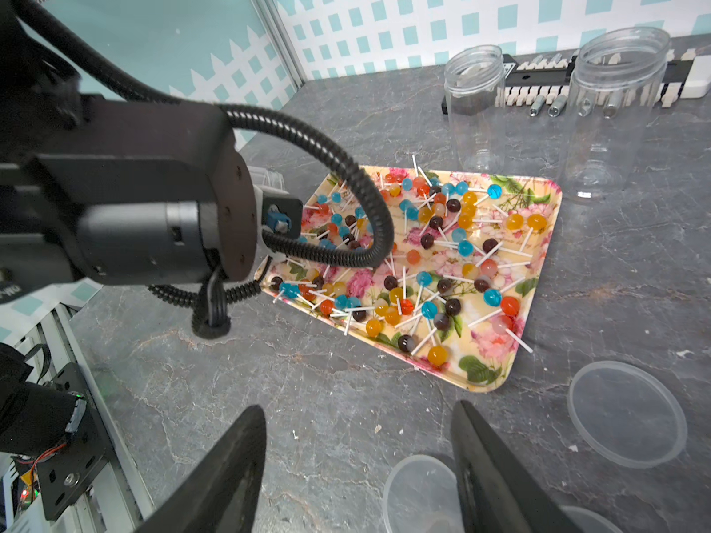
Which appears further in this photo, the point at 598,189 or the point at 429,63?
the point at 429,63

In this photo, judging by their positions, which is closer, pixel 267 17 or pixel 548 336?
pixel 548 336

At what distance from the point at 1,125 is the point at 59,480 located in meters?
0.383

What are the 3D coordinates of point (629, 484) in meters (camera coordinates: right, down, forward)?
(0.159, 0.118, 0.177)

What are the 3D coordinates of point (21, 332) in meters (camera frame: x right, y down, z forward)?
(-0.610, 0.112, 0.545)

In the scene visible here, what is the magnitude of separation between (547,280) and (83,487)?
48.8 centimetres

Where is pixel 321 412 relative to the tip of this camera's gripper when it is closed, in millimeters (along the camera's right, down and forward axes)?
(-30, 71, 169)

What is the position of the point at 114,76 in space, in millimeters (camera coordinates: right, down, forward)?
(-100, -74, 121)

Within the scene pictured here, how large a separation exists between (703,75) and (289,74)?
80.9 centimetres

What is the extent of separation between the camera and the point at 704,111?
0.294m

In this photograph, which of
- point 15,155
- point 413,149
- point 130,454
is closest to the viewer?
point 15,155

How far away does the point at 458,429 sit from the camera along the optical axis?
0.093 metres

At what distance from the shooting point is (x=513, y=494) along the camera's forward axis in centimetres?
6.3

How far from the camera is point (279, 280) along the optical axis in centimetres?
37.5

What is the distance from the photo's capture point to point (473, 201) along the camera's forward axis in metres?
0.328

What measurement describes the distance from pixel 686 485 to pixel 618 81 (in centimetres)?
24.4

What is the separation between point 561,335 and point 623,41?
21.2 cm

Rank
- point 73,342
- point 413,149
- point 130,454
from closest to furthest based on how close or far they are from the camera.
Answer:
point 130,454, point 413,149, point 73,342

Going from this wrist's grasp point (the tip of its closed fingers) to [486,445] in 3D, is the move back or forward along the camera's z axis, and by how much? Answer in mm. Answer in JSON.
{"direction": "back", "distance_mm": 21}

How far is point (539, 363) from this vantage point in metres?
0.227

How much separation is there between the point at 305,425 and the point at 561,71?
50.5 cm

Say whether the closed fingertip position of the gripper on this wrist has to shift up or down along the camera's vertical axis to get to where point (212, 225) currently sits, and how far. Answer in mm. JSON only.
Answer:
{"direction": "up", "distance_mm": 63}

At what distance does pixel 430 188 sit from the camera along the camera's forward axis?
35.8cm

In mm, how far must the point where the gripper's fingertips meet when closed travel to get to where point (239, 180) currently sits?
110

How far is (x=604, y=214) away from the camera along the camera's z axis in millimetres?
273

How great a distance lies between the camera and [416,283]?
0.299 m

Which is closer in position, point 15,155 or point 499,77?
point 15,155
